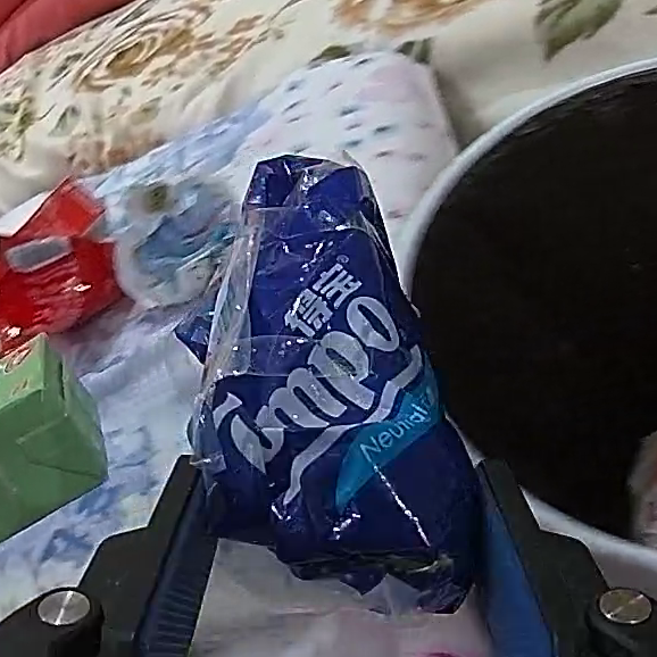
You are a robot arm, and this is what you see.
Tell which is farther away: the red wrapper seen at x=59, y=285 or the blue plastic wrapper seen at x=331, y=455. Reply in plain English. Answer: In this photo, of the red wrapper seen at x=59, y=285 and the blue plastic wrapper seen at x=331, y=455, the more distant one is the red wrapper.
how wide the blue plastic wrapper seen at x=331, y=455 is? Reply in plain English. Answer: The span of the blue plastic wrapper seen at x=331, y=455 from edge to edge is 4.2 cm.
